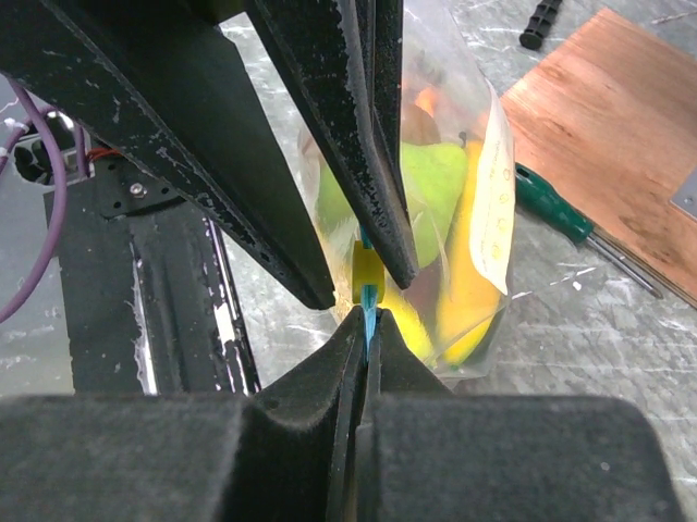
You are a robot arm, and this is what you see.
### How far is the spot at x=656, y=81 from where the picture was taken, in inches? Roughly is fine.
I'd estimate 17 in.

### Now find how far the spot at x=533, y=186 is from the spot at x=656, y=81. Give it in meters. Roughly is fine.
Approximately 0.19 m.

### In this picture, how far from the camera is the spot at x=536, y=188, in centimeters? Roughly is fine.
About 37 cm from the camera.

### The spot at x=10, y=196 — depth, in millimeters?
Its depth is about 428 mm.

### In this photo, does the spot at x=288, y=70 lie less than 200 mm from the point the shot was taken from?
Yes

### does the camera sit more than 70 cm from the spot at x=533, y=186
No

